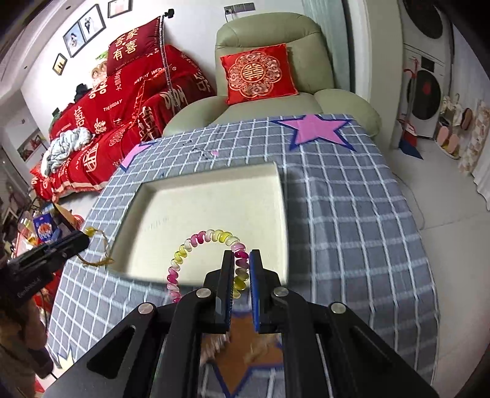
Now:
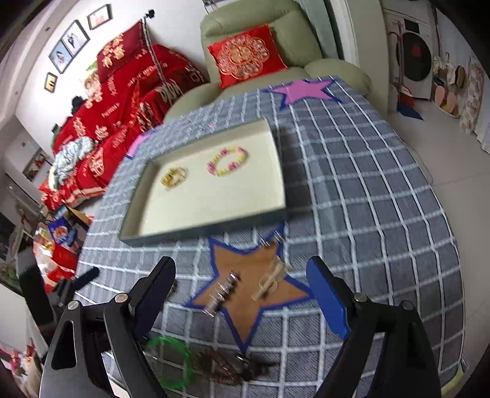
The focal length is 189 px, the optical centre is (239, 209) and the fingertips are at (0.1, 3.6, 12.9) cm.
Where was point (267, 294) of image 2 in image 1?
[257, 357]
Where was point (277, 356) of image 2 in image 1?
out of view
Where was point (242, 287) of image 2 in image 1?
[233, 347]
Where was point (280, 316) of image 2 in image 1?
[267, 378]
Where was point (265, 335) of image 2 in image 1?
[251, 391]
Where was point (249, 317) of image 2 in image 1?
[238, 374]
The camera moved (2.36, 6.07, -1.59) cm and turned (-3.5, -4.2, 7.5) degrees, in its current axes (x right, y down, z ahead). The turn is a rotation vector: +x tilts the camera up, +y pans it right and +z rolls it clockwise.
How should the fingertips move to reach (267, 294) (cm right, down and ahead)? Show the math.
Match in image 1: (257, 357)
Lens distortion: too large to triangulate
Estimated depth: about 19.1 cm
Right of the camera: about 3.1 cm
Down from the camera: about 9.4 cm
Offset = (right, down, depth) - fingertips = (3.1, 9.4, 19.1) - (0.1, 3.6, 12.9) = (3.0, 5.8, 6.2) cm
Between the fingers? no
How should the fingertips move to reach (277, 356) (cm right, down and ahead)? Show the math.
Match in image 1: out of view, so can't triangulate
Estimated depth: about 14.8 cm
Right of the camera: about 3.9 cm
Down from the camera: about 15.2 cm
Offset = (right, down, depth) - fingertips = (3.9, 15.2, 14.8) - (0.1, 3.6, 12.9) = (3.8, 11.6, 1.9) cm
Between the fingers? no
